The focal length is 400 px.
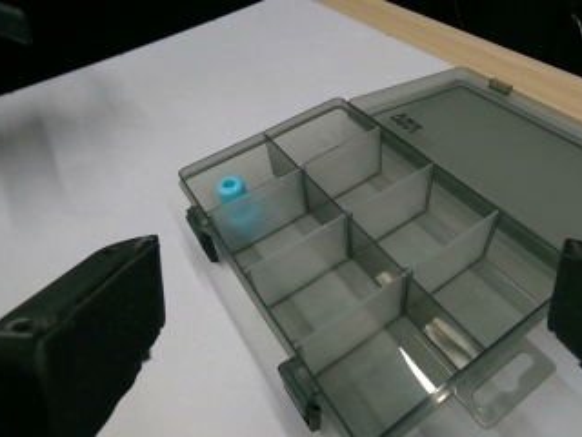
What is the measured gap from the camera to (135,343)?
79 mm

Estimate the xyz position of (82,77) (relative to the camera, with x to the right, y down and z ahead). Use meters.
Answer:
(-0.238, -0.162, 0.467)

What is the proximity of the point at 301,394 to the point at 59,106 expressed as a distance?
410mm

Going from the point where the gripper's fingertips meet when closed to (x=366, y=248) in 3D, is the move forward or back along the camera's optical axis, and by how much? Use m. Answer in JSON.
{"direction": "forward", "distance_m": 0.099}

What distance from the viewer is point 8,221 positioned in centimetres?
32.0

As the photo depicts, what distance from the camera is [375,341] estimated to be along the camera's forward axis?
0.20 m

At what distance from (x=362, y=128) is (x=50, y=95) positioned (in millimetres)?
366

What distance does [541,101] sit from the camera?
30.7 centimetres

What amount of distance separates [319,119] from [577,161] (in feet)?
0.59

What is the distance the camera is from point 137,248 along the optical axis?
8.2 cm

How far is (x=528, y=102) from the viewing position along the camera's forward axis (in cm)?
29.7

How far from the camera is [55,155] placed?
0.37 meters

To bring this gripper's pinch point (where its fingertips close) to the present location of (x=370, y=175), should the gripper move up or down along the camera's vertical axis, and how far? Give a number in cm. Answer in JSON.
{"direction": "up", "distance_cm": 4.0}

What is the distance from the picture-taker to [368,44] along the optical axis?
1.361ft

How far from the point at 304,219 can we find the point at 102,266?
0.20 m

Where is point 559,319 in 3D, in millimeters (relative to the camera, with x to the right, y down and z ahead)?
(57, 21, 80)

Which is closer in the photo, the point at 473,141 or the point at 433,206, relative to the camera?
the point at 433,206

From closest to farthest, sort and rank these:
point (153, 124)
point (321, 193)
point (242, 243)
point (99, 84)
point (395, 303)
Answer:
point (395, 303) → point (321, 193) → point (242, 243) → point (153, 124) → point (99, 84)

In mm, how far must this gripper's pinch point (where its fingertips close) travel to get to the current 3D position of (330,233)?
105

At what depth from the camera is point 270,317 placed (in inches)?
7.11

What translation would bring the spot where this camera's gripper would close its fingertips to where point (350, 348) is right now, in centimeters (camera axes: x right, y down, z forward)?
(1.5, 5.8, 9.0)

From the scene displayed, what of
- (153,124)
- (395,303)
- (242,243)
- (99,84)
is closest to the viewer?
(395,303)

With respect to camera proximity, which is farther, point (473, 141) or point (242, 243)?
point (473, 141)

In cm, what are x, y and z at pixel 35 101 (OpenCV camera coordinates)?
(-27.8, -12.8, 44.6)

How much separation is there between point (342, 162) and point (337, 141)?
0.05 meters

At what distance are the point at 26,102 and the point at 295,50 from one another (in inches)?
11.74
